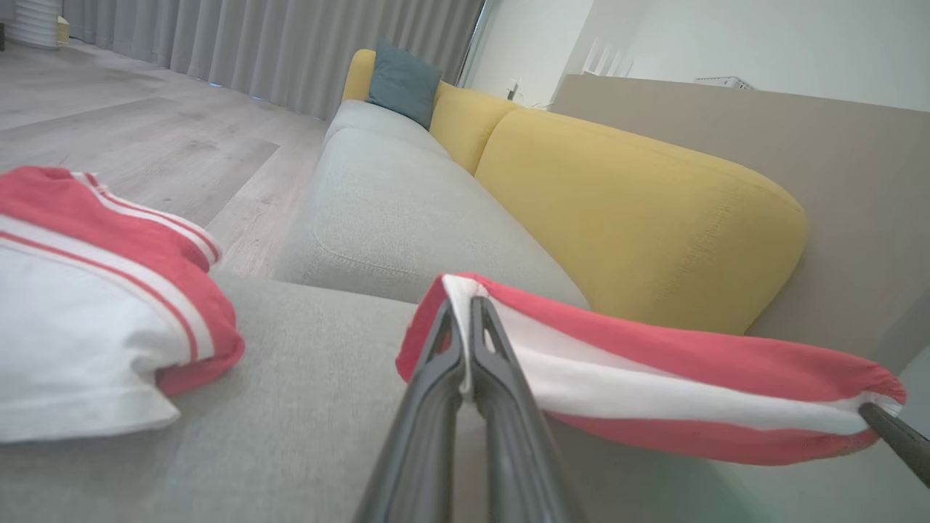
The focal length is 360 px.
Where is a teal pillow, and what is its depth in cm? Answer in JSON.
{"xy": [405, 78], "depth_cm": 237.8}
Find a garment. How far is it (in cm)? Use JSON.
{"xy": [120, 336], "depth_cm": 15.4}
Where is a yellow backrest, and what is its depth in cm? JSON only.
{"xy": [670, 229], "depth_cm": 64.4}
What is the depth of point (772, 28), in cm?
108.9
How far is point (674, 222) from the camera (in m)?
0.640
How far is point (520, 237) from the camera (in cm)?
85.6
